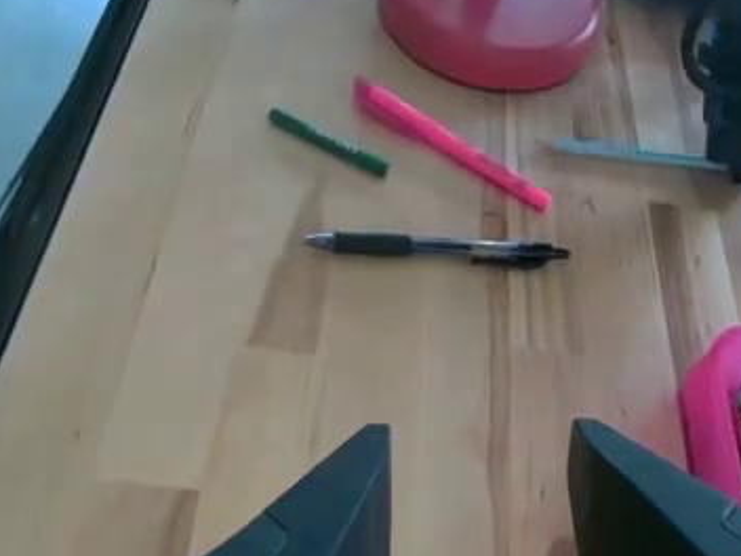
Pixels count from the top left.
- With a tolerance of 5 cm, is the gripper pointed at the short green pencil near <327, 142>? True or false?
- False
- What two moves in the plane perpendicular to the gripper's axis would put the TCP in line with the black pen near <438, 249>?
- Right by 0.3 cm / down by 2.6 cm
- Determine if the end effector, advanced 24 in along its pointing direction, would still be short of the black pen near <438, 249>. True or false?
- False
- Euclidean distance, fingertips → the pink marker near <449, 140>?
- Around 31.1 cm
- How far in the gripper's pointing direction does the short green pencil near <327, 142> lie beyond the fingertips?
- Around 29.3 cm
